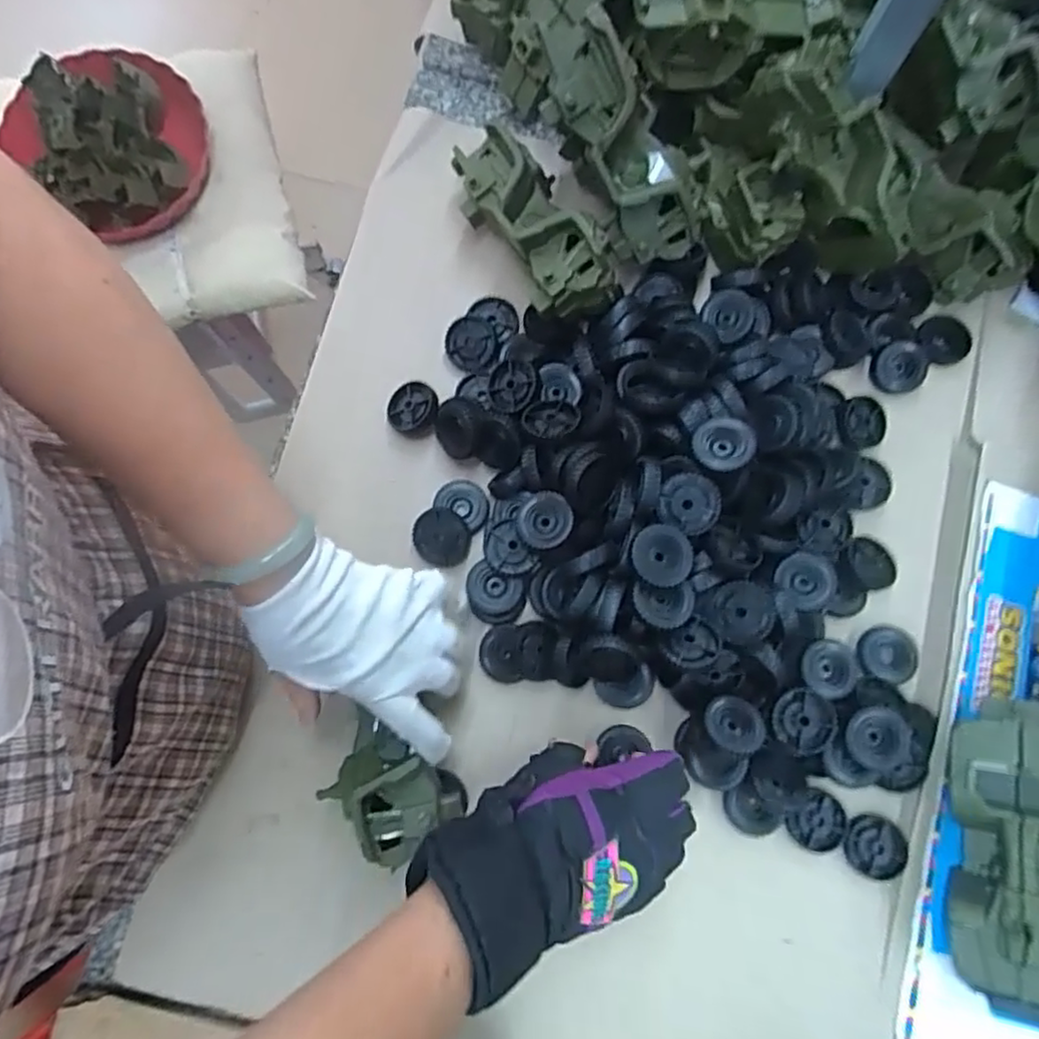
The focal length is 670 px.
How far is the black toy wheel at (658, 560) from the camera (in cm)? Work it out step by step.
Opposite edges: (662, 524), (662, 588)
Actual size ≈ 4.4 cm
Apparent size = 588 − 524 = 64 px
Depth = focal length × actual size ÷ apparent size = 670 × 4.4 ÷ 64 = 46.1 cm
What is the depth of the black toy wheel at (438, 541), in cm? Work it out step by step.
Opposite edges: (441, 507), (441, 568)
Actual size ≈ 4.8 cm
Apparent size = 568 − 507 = 61 px
Depth = focal length × actual size ÷ apparent size = 670 × 4.8 ÷ 61 = 52.7 cm
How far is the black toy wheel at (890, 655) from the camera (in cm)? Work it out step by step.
Opposite edges: (856, 655), (918, 655)
Actual size ≈ 4.7 cm
Apparent size = 918 − 856 = 62 px
Depth = focal length × actual size ÷ apparent size = 670 × 4.7 ÷ 62 = 50.8 cm
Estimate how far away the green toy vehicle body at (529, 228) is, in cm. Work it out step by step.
Opposite edges: (455, 147), (595, 307)
Actual size ≈ 17.1 cm
Apparent size = √((595 − 455)² + (307 − 147)²) = 213 px
Depth = focal length × actual size ÷ apparent size = 670 × 17.1 ÷ 213 = 53.8 cm
